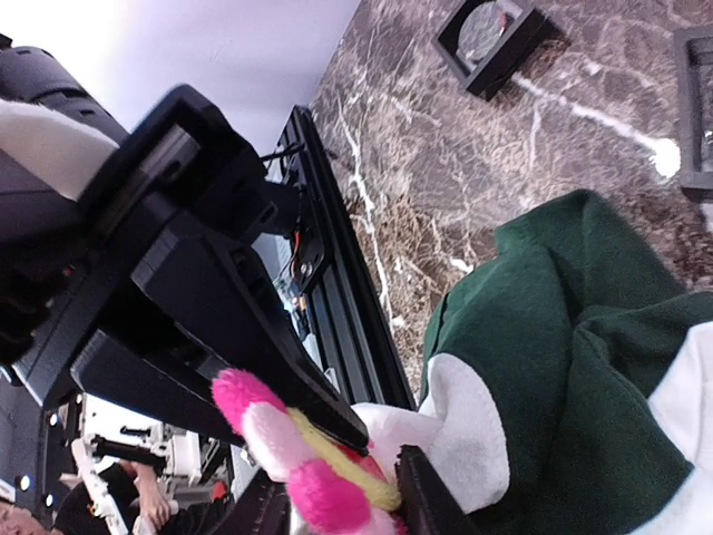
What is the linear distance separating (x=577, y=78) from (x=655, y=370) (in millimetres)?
148

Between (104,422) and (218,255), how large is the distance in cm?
345.5

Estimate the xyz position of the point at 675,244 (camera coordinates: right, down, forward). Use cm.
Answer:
(13.1, -0.9, 11.3)

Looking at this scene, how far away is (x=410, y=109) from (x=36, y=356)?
293 mm

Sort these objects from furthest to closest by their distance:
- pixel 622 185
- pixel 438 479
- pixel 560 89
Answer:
pixel 560 89, pixel 622 185, pixel 438 479

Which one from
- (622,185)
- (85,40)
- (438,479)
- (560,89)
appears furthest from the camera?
(85,40)

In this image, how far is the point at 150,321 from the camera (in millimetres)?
97

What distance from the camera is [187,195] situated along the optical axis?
102mm

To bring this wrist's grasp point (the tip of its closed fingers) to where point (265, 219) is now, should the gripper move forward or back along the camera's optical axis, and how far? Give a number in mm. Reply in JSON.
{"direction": "forward", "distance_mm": 44}

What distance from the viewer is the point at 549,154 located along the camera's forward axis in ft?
0.567

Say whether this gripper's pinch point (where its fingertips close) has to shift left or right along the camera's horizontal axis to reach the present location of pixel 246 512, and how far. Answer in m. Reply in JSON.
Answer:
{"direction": "left", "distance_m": 0.020}

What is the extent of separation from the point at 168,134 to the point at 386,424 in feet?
0.352

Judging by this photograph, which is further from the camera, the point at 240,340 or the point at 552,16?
the point at 552,16

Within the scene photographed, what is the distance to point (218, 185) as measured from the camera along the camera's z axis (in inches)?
4.17

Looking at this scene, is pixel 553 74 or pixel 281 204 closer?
pixel 553 74

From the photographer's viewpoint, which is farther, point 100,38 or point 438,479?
point 100,38

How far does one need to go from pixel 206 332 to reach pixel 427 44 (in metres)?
0.295

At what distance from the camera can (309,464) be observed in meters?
0.069

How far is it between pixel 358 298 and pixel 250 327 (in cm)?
23.5

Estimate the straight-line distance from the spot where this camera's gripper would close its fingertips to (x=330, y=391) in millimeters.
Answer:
23

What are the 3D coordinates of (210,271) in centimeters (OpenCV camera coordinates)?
(-3.2, 0.1, 8.4)

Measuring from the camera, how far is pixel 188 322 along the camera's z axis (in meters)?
0.084

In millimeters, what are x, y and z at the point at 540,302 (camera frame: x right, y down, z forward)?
(74, 13, 132)

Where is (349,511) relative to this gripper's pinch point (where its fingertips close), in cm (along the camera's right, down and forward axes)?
(0.0, -0.5, -3.0)

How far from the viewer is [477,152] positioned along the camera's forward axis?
0.723 ft

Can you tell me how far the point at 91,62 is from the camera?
16.25 inches

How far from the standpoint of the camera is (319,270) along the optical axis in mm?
381
